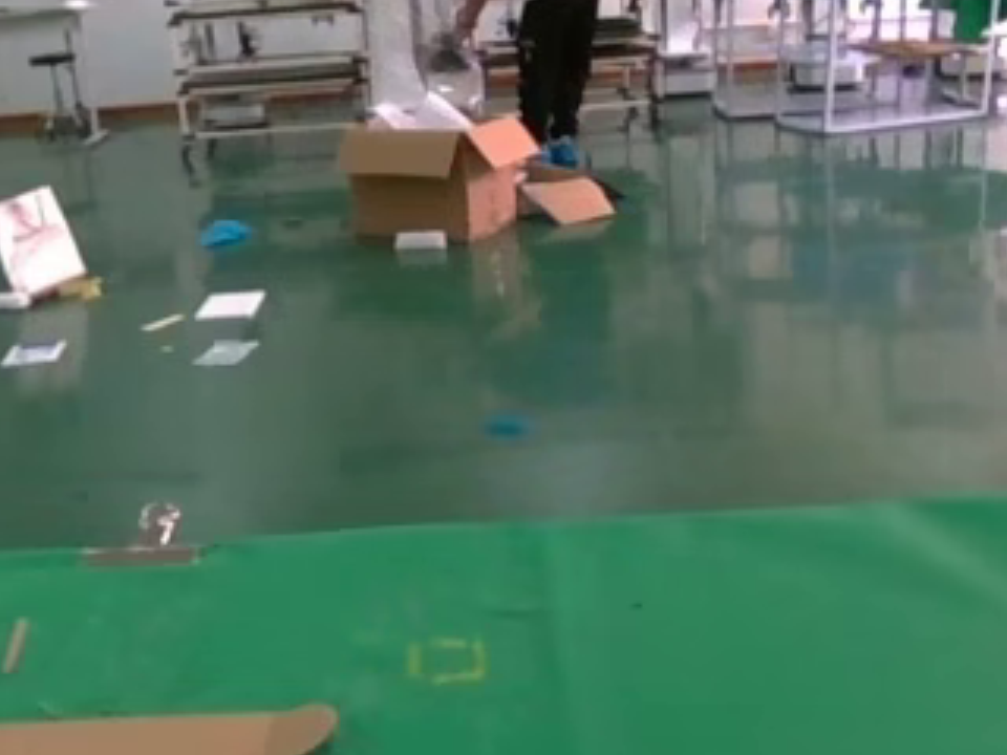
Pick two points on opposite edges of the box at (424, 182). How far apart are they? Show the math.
Physical span: about 62.6 cm
Edge pixels: (351, 184), (514, 180)
Span in pixels = sqrt((514 - 351)^2 + (184 - 180)^2) = 163 px
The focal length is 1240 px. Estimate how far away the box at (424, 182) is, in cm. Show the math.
Distance from the camera = focal length * physical span / span in pixels = 1240 * 62.6 / 163 = 476.2 cm
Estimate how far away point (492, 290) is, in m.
4.157
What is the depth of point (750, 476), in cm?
268.1
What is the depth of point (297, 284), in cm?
440.5
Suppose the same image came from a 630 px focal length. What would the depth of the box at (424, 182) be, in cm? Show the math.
Distance from the camera = focal length * physical span / span in pixels = 630 * 62.6 / 163 = 242.0 cm
